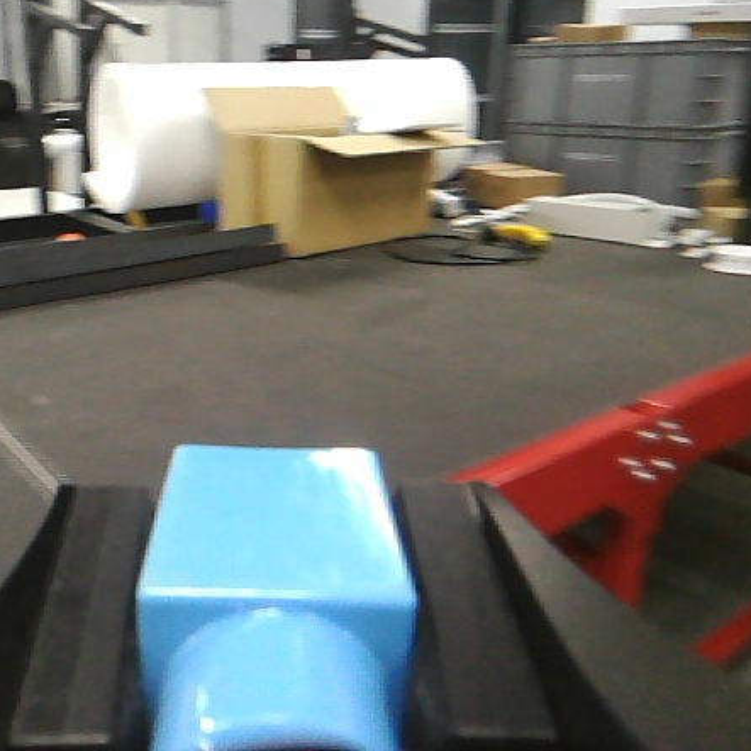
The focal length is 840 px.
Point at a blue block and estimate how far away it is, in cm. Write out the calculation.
Pixel: (278, 582)
Opposite edges: (136, 598), (417, 598)
Size in the image = 417 - 136 = 281 px
Actual size ≈ 3.3 cm
Distance = focal length * actual size / size in the image = 840 * 3.3 / 281 = 9.9 cm
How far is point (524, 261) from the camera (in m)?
2.018
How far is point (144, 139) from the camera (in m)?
2.302
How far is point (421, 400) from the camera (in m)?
1.019
